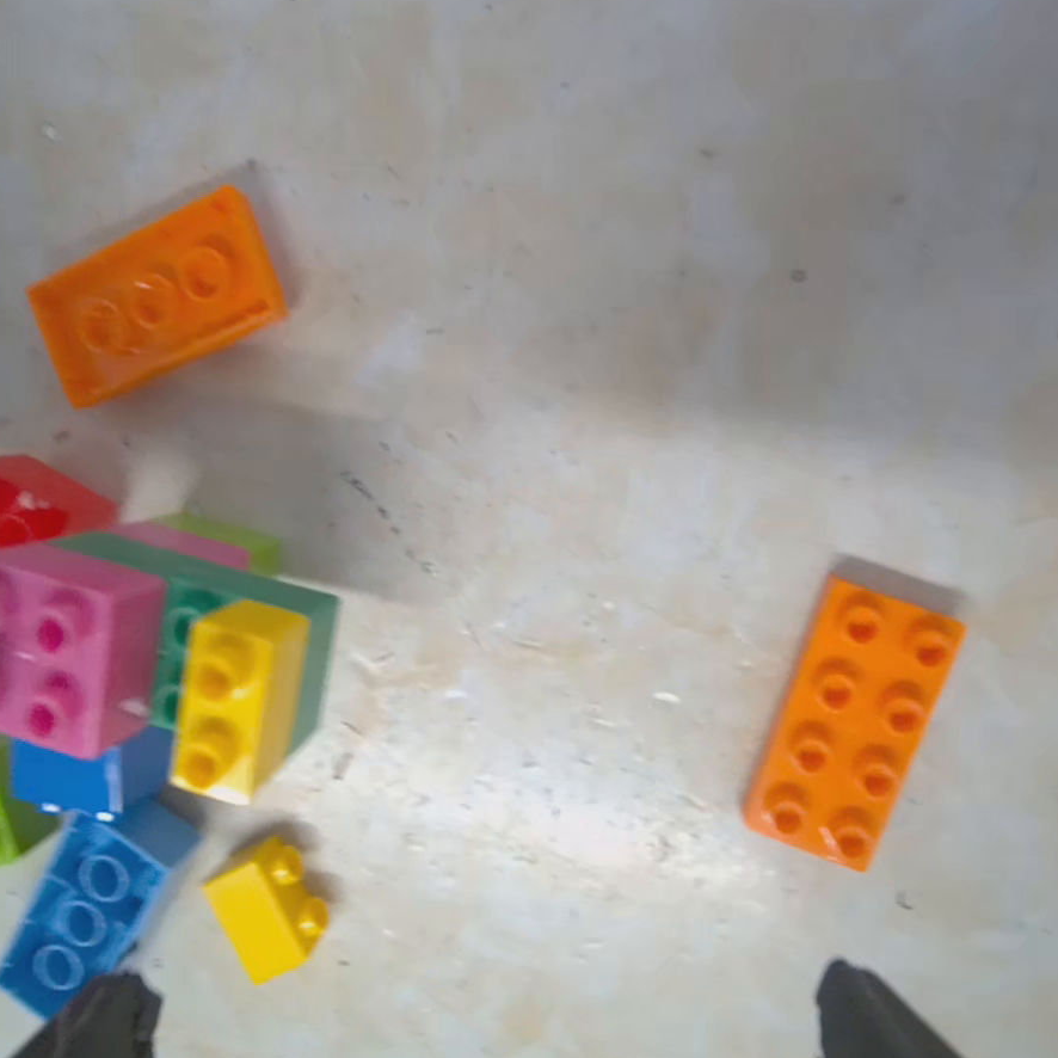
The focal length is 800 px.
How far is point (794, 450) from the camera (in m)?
0.199
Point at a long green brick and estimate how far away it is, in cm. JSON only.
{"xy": [188, 570], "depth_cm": 17.3}
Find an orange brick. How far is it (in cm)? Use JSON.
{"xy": [880, 650], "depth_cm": 19.3}
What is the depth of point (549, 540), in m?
0.212
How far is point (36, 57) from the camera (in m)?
0.217
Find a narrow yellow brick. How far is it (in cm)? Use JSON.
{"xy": [244, 654], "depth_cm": 14.7}
